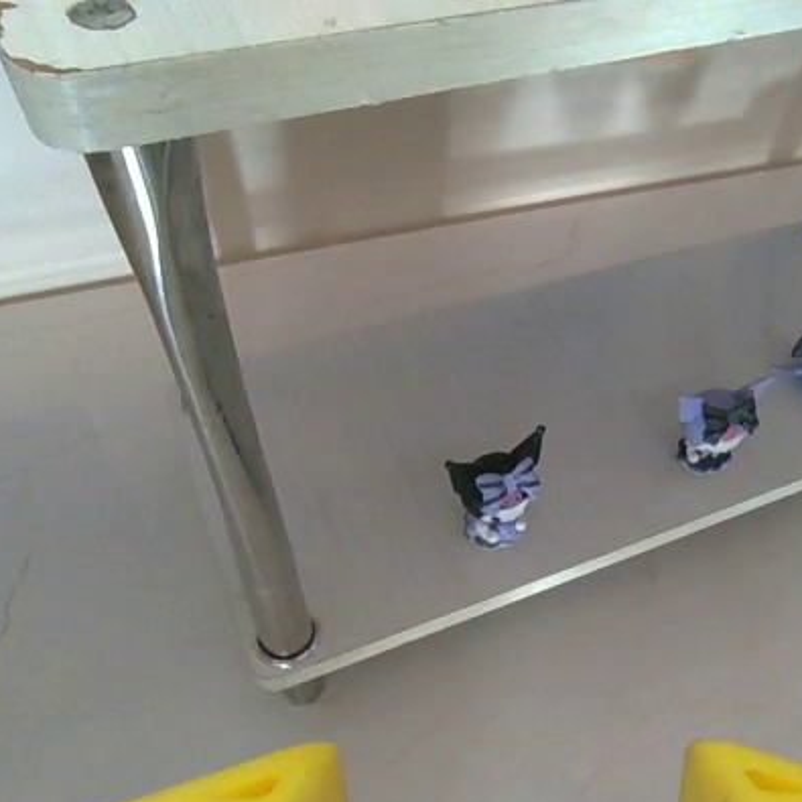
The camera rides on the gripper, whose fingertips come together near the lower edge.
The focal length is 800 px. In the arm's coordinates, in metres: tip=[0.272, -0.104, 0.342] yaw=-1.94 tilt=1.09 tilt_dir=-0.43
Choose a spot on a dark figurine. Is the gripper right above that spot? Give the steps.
Dark figurine: at (496, 486)
Where the gripper would land: below the picture
Offset right in the picture ≈ 0.014 m
Offset up in the picture ≈ 0.196 m
Picture right, in the arm's axes = (cos(yaw), sin(yaw)) = (cos(-1.94), sin(-1.94)) = (-0.361, -0.933)
Picture up, in the arm's axes = (-sin(yaw), cos(yaw)) = (0.933, -0.361)
Move = offset right × picture right + offset up × picture up = 0.014 × (-0.361, -0.933) + 0.196 × (0.933, -0.361) = (0.178, -0.084) m
New position = tip + move = (0.272, -0.104) + (0.178, -0.084) = (0.450, -0.188) m
Distance to move = √(0.178² + (-0.084)²) = 0.197 m
Lined up (within 0.02 m)? 0.197 ≥ 0.02, so no
